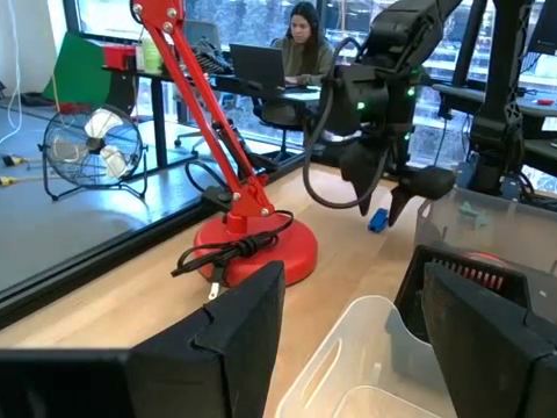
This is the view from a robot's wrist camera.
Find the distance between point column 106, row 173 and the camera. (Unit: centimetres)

Roughly 276.2 centimetres from the viewpoint.

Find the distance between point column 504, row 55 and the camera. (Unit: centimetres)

Roughly 56.1 centimetres from the viewpoint.

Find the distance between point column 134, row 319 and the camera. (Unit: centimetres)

Roughly 35.7 centimetres from the viewpoint.

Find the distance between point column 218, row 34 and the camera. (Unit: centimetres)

Roughly 306.1 centimetres from the viewpoint.

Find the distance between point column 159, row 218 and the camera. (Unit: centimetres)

Roughly 50.5 centimetres from the viewpoint.

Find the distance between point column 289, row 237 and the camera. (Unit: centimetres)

Roughly 45.7 centimetres from the viewpoint.

